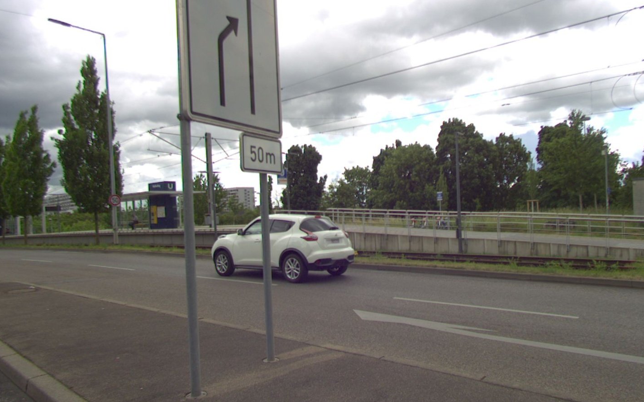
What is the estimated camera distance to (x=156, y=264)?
1617 centimetres

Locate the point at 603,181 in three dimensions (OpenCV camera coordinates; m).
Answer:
(18.23, -1.25, 28.29)

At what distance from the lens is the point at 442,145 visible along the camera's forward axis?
4305 centimetres

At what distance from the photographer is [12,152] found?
33130 millimetres

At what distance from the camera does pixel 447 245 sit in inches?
714

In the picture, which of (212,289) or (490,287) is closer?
(490,287)

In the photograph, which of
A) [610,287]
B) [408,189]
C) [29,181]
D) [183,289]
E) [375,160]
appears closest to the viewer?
[610,287]

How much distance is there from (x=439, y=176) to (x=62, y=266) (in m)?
34.3

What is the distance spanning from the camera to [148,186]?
36505mm

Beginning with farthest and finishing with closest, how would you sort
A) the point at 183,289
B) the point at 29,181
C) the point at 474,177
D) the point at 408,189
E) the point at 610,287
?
the point at 408,189
the point at 474,177
the point at 29,181
the point at 183,289
the point at 610,287

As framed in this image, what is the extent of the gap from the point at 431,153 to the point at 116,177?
30.1 metres

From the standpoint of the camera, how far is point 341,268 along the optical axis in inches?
369

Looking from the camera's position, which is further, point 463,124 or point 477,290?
point 463,124

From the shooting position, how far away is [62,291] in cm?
923

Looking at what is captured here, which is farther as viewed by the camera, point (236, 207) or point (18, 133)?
point (236, 207)

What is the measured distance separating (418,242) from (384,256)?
30.5ft

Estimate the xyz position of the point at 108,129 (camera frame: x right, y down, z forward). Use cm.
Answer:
(-1122, -367, 2463)

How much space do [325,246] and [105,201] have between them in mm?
20740

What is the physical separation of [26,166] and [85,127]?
10.3 m

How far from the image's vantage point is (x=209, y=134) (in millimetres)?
31873

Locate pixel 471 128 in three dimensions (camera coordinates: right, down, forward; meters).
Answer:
(15.35, -7.18, 45.52)

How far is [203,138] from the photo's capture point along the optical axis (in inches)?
1241

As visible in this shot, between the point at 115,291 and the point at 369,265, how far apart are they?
5562mm
